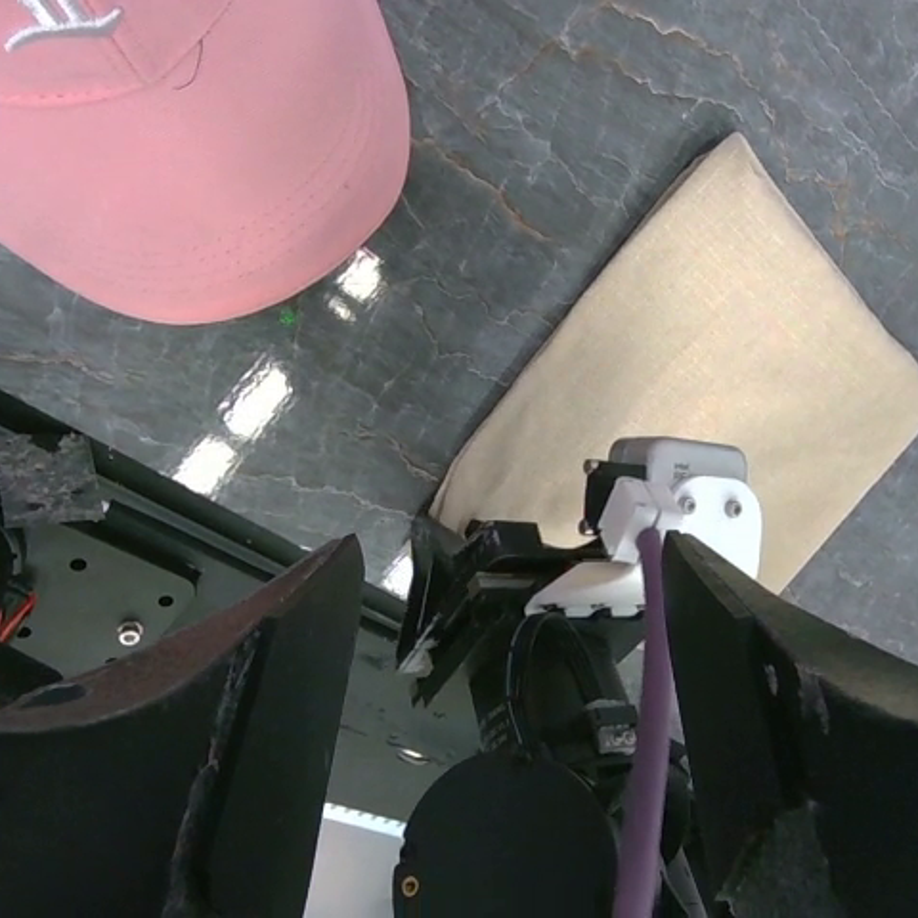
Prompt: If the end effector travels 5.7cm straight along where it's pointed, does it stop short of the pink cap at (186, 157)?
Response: Yes

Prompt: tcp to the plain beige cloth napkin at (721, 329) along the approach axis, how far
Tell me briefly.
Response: Close to 21.9cm.

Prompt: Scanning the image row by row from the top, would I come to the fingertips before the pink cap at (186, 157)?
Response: No.

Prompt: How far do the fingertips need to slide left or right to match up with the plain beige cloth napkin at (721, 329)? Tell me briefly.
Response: Should be 10.8cm to the right.

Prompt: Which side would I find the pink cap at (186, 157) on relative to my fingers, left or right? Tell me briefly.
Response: I'd say left.

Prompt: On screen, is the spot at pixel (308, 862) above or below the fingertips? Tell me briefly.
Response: The spot at pixel (308, 862) appears below the fingertips in the frame.

